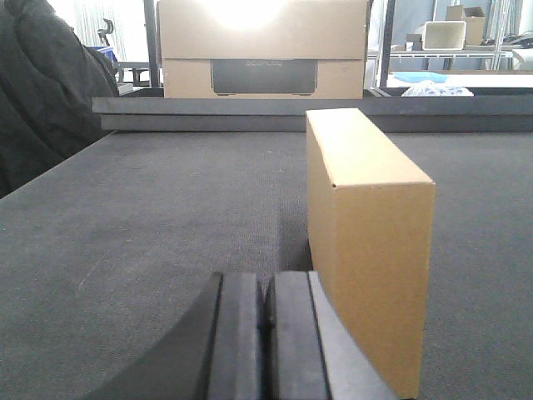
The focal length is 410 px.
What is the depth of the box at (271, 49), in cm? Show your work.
True span ~ 46.0 cm
Edges: (161, 49), (364, 49)
Span in the image = 364 - 161 = 203 px
Distance = focal length * true span / span in the image = 410 * 46.0 / 203 = 92.9 cm
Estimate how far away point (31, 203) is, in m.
0.59
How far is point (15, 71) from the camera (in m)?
1.03
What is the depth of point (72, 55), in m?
1.08
